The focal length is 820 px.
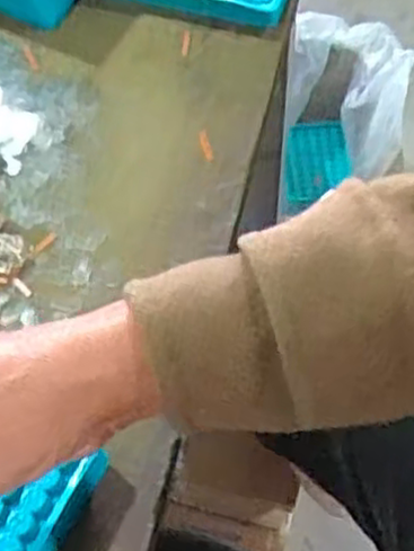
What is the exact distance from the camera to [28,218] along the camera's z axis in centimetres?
46.7

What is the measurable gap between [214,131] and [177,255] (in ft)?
0.30

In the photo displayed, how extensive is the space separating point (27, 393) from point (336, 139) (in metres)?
0.96

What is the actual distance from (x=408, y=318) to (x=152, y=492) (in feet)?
0.53

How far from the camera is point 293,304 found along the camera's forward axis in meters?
0.28

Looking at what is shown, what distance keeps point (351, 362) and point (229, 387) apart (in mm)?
44

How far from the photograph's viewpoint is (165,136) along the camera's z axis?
19.61 inches

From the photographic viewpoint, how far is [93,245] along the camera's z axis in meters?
0.46

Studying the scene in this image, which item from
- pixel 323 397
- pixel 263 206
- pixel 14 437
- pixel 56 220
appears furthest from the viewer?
pixel 263 206

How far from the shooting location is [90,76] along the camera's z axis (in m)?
0.52

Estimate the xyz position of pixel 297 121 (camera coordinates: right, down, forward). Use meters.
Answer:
(0.129, -0.218, 1.184)

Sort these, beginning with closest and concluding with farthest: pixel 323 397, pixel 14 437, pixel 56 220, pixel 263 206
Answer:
pixel 14 437 → pixel 323 397 → pixel 56 220 → pixel 263 206

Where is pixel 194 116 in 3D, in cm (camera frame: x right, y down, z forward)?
(-0.7, -9.6, 50.5)

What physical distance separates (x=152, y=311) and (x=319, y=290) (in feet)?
0.19

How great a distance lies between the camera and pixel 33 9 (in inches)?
21.25

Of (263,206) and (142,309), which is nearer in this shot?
(142,309)

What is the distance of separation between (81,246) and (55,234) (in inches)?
0.66

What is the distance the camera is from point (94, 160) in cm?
48.7

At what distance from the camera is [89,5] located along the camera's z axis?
1.848 feet

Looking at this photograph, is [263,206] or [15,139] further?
[263,206]

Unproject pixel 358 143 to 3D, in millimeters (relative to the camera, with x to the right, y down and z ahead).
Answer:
(196, -170, 1078)

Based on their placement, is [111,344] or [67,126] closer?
[111,344]

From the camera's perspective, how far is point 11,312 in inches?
17.19
